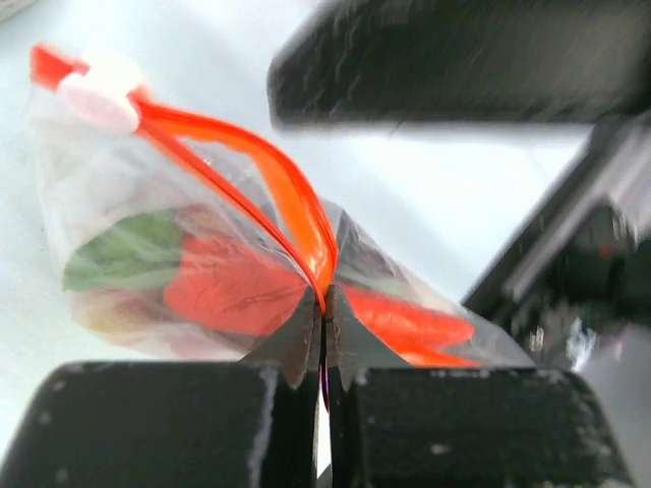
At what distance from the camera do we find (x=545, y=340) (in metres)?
0.432

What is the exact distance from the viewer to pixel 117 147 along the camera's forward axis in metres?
0.312

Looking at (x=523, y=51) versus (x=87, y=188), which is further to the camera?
(x=87, y=188)

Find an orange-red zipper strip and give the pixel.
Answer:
(275, 183)

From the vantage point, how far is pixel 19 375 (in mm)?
292

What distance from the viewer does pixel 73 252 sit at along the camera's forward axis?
0.988 feet

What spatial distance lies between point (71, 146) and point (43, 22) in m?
0.093

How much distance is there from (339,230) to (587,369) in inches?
13.50

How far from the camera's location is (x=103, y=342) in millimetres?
309

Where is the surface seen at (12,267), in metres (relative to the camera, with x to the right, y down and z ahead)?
(-0.234, 0.015, 0.291)

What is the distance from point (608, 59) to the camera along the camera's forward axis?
0.220ft

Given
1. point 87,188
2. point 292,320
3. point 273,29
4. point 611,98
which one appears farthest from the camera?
point 273,29

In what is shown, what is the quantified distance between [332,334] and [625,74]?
0.254ft

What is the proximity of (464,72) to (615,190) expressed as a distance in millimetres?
514

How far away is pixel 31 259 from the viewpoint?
294 millimetres

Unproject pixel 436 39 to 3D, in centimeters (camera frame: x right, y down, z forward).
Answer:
(1.9, -3.7, 7.0)

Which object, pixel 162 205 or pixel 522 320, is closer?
pixel 162 205

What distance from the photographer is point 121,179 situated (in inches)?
12.32
